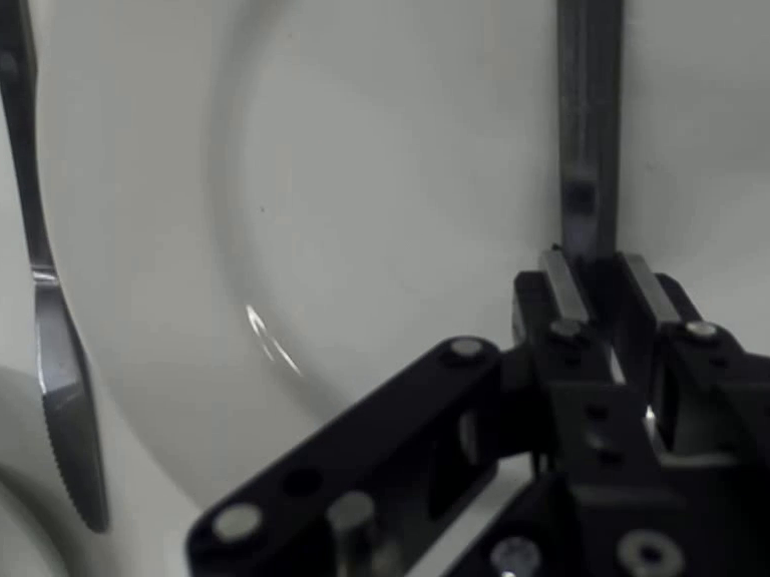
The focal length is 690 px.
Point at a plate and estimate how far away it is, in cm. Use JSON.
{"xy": [138, 156], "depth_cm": 19.3}
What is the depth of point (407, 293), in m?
0.193
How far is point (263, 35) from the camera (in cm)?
18.4
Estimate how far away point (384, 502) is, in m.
0.094
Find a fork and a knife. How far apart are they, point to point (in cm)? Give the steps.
Fork: at (591, 86), depth ≈ 16.5 cm
Knife: at (14, 76), depth ≈ 20.5 cm
Difference in the image plane ≈ 16.5 cm
Depth difference = 20.5 − 16.5 = 4.0 cm
Distance = √(difference in the image plane² + depth difference²) = √(16.5² + 4.0²) = 17.0 cm
